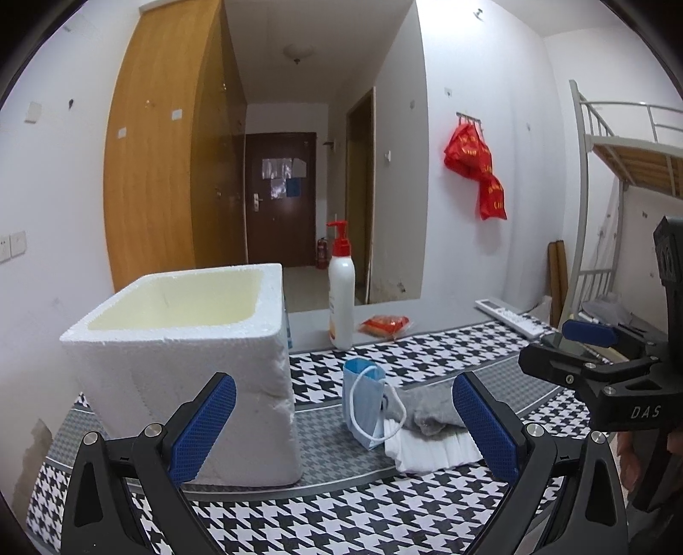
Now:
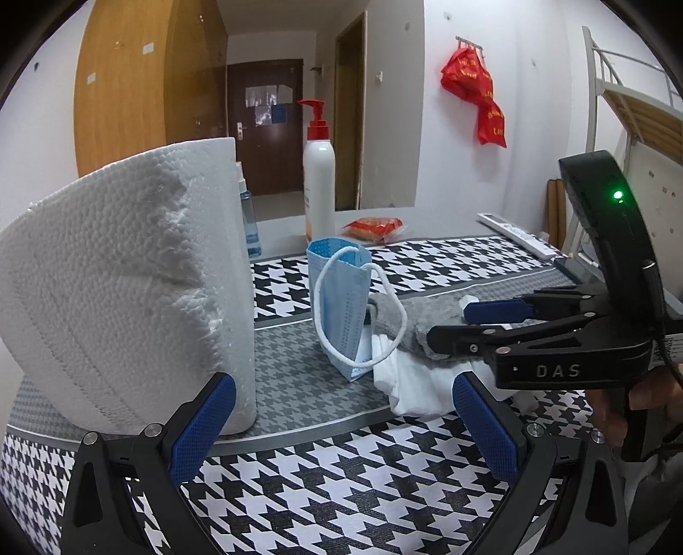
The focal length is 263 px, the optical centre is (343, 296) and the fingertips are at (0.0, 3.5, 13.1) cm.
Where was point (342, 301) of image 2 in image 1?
[365, 399]
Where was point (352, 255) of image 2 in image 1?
[373, 372]
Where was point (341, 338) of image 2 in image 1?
[363, 422]
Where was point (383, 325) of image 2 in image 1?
[391, 413]
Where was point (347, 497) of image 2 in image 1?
[366, 524]
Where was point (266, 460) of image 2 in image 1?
[310, 501]
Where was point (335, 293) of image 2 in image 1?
[361, 395]
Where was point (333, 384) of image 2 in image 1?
[356, 452]
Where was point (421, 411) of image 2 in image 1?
[417, 469]
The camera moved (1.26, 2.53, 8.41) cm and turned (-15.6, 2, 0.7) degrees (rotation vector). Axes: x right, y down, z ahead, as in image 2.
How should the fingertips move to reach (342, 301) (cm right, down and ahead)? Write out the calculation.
In image 1: (365, 399)
Lens distortion: too large to triangulate
Depth by eye ≈ 15.1 cm
Right of the camera = (x - centre x) × depth / focal length = (342 - 343) × 15.1 / 263 = -0.1 cm
Down from the camera = (y - centre y) × depth / focal length = (301 - 296) × 15.1 / 263 = 0.3 cm
Offset = (right, down, depth) - fingertips = (-0.1, 0.3, 15.1) - (0.0, 3.5, 13.1) = (-0.1, -3.2, 2.0) cm
Between the fingers? no
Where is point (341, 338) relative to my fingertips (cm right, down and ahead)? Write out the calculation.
In image 1: (363, 422)
Lens distortion: too large to triangulate
Depth by eye ≈ 16.9 cm
Right of the camera = (x - centre x) × depth / focal length = (341 - 343) × 16.9 / 263 = -0.1 cm
Down from the camera = (y - centre y) × depth / focal length = (338 - 296) × 16.9 / 263 = 2.7 cm
Offset = (right, down, depth) - fingertips = (-0.1, 2.7, 16.9) - (0.0, 3.5, 13.1) = (-0.1, -0.8, 3.8) cm
Between the fingers? no
